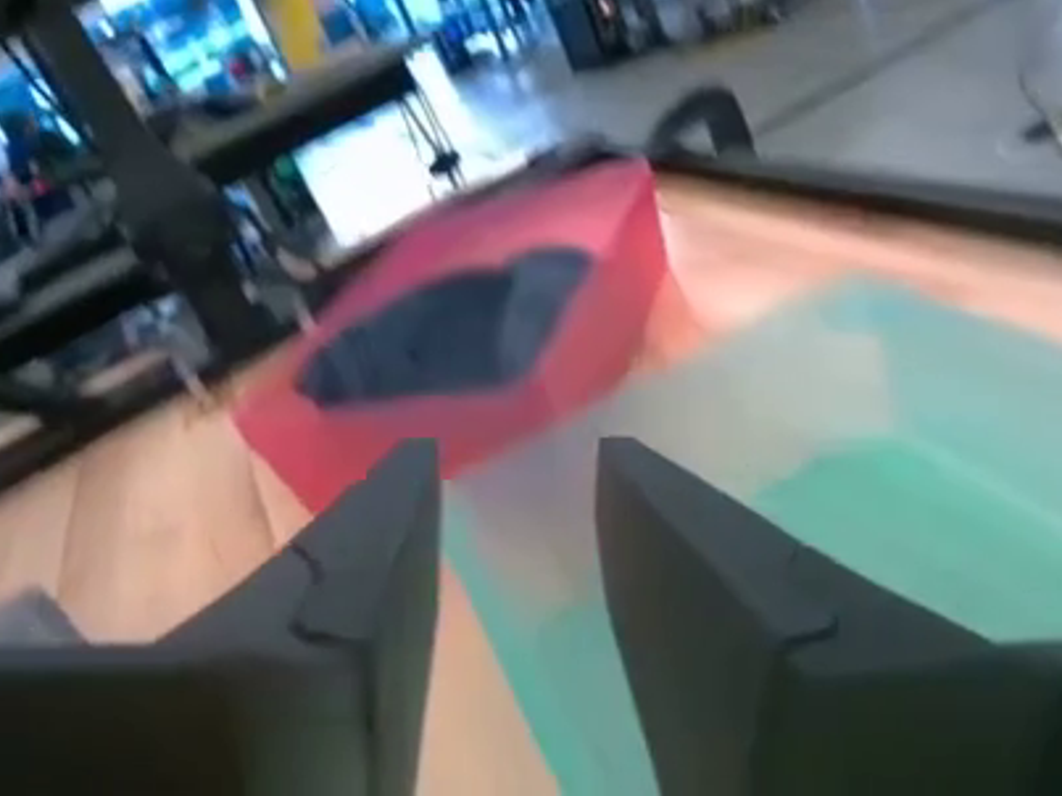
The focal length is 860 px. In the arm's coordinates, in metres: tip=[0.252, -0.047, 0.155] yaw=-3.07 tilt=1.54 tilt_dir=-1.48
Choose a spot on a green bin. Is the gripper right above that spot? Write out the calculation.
Green bin: at (876, 478)
Where the gripper would land: below the picture
Error right in the picture ≈ 0.092 m
Error up in the picture ≈ 0.182 m
Picture right, in the arm's axes = (cos(yaw), sin(yaw)) = (cos(-3.07), sin(-3.07)) = (-0.997, -0.072)
Picture up, in the arm's axes = (-sin(yaw), cos(yaw)) = (0.072, -0.997)
Move = error right × picture right + error up × picture up = 0.092 × (-0.997, -0.072) + 0.182 × (0.072, -0.997) = (-0.079, -0.188) m
Goal = tip + move = (0.252, -0.047) + (-0.079, -0.188) = (0.173, -0.235) m
Length of the move = √((-0.079)² + (-0.188)²) = 0.204 m
Lined up (within 0.02 m)? 0.204 ≥ 0.02, so no
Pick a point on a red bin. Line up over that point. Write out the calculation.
Red bin: at (478, 322)
Where the gripper would land: below the picture
Error right in the picture ≈ -0.039 m
Error up in the picture ≈ 0.309 m
Picture right, in the arm's axes = (cos(yaw), sin(yaw)) = (cos(-3.07), sin(-3.07)) = (-0.997, -0.072)
Picture up, in the arm's axes = (-sin(yaw), cos(yaw)) = (0.072, -0.997)
Move = error right × picture right + error up × picture up = -0.039 × (-0.997, -0.072) + 0.309 × (0.072, -0.997) = (0.061, -0.305) m
Goal = tip + move = (0.252, -0.047) + (0.061, -0.305) = (0.313, -0.352) m
Length of the move = √(0.061² + (-0.305)²) = 0.311 m
Lined up already (within 0.02 m)? 0.311 ≥ 0.02, so no
